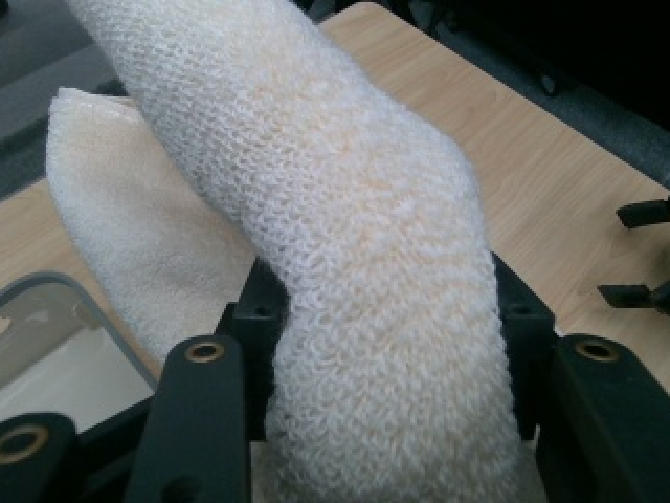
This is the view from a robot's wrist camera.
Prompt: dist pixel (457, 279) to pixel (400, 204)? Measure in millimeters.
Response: Straight line: 16 mm.

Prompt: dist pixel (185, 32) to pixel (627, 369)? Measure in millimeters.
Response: Straight line: 95 mm.

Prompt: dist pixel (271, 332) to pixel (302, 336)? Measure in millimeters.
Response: Straight line: 6 mm.

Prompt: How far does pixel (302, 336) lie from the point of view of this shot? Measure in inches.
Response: Looks like 3.0 in.

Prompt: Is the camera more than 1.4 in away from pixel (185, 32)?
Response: Yep.

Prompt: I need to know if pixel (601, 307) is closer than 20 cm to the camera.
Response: Nope.

